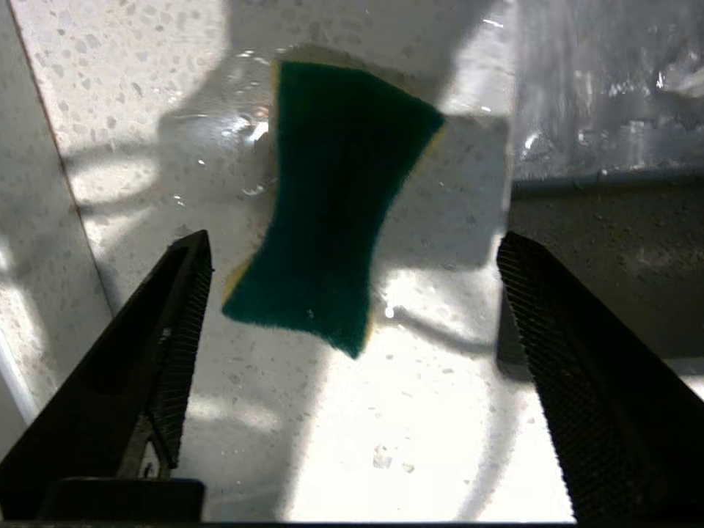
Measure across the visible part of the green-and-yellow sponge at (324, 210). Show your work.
Actual span: about 9.4 cm
Endpoints: (287, 329), (368, 73)
Span in the image = sqrt((368 - 287)^2 + (329 - 73)^2) = 269 px
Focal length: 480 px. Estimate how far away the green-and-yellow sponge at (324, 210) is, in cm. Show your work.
Distance = focal length * actual span / span in the image = 480 * 9.4 / 269 = 16.8 cm
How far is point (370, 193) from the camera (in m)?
0.158
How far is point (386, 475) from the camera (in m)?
0.237
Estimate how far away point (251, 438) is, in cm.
23.3
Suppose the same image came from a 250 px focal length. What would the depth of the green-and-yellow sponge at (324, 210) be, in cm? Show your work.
Distance = focal length * actual span / span in the image = 250 * 9.4 / 269 = 8.7 cm
